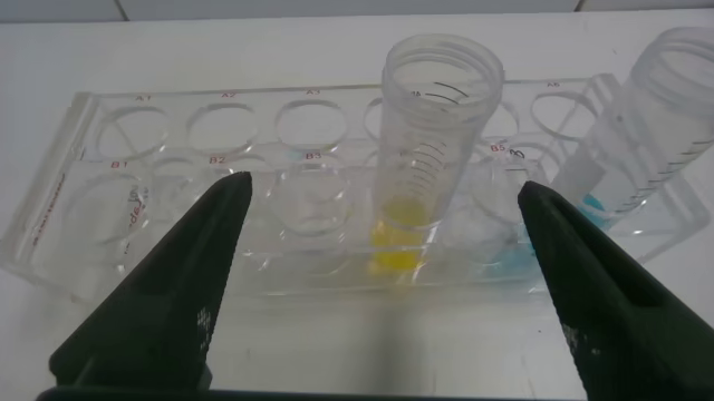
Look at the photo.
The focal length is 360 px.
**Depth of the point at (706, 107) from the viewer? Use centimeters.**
Roughly 9.4 centimetres

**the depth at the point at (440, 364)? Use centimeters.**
Roughly 16.6 centimetres

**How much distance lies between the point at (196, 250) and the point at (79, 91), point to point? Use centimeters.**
Roughly 25.2 centimetres

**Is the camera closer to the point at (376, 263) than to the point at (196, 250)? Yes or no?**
No

